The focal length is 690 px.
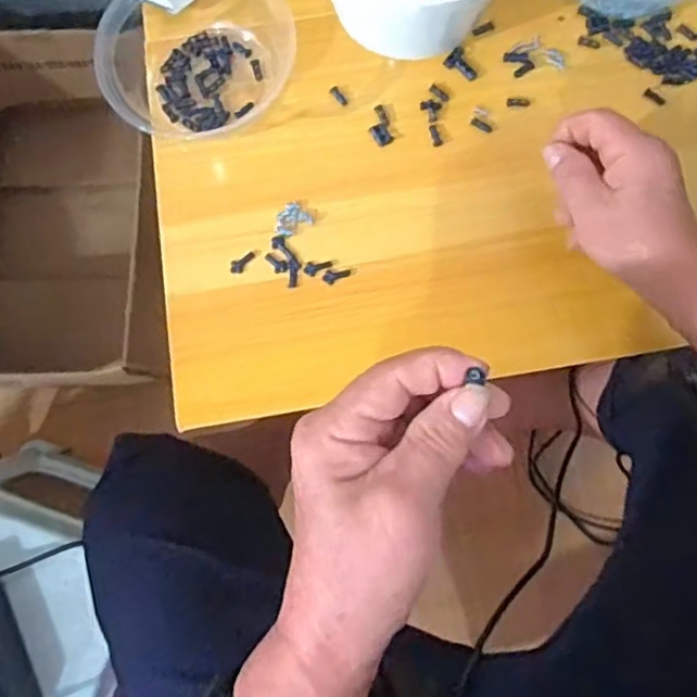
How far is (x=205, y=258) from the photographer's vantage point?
49.4 centimetres

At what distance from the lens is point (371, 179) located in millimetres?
492

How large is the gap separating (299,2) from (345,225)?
0.598 feet

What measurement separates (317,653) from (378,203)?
0.303m

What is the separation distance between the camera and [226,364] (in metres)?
0.490

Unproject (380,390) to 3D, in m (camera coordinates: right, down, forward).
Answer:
(0.014, 0.014, 0.287)

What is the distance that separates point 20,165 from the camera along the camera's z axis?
99.3 centimetres

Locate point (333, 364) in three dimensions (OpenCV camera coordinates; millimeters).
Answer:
(-9, 7, 489)

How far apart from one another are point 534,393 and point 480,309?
41.9 centimetres

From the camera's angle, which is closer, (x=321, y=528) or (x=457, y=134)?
(x=321, y=528)

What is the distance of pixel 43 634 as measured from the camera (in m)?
0.740

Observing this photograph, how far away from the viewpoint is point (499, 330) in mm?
486

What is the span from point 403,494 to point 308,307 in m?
0.240

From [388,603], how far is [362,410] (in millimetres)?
71

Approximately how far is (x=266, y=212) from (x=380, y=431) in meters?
0.247

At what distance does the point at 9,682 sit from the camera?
0.697 metres

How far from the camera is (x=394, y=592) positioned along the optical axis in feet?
0.914

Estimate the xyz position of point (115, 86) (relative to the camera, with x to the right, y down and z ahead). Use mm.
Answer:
(-159, -181, 452)

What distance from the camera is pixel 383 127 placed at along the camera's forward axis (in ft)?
1.602
